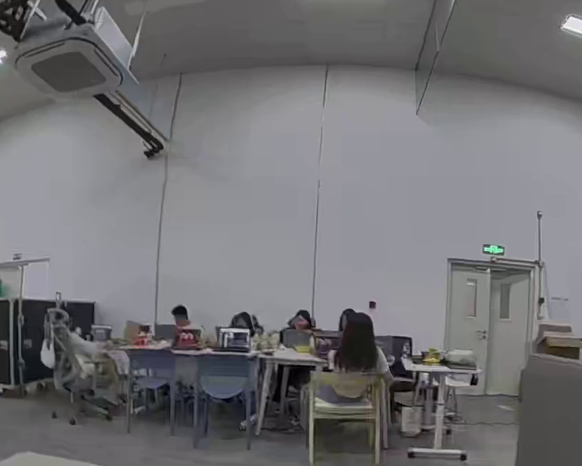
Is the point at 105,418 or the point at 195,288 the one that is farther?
the point at 195,288

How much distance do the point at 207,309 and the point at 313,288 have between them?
1723 mm

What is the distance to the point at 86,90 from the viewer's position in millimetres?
3826

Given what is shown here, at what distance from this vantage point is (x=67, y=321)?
3685mm

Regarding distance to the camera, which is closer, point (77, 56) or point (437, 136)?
point (77, 56)

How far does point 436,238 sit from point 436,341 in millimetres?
1621

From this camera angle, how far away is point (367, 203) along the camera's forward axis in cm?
636.7

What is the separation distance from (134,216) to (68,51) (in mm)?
4030

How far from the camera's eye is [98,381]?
3923 millimetres

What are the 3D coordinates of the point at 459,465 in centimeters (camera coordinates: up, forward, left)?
(-176.3, 254.9, -131.4)

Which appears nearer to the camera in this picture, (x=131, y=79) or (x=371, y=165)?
(x=131, y=79)

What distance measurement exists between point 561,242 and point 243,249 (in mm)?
5332

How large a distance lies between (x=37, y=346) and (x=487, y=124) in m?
7.88

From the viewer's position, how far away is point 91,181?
7.17m

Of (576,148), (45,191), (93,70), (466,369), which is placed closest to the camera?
(466,369)

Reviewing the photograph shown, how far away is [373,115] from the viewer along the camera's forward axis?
6.70 meters

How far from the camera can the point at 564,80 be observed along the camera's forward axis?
19.296 feet

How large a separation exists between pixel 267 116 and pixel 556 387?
661.8cm

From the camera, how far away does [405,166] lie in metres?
6.43

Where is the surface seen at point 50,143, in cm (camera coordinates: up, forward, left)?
(217.2, 754.8, 496.0)

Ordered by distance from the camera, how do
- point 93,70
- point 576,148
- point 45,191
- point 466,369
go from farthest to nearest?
1. point 45,191
2. point 576,148
3. point 93,70
4. point 466,369

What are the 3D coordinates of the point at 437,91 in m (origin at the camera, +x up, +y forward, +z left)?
(2.637, 6.679, -2.444)

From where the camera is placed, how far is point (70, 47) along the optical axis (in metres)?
3.09
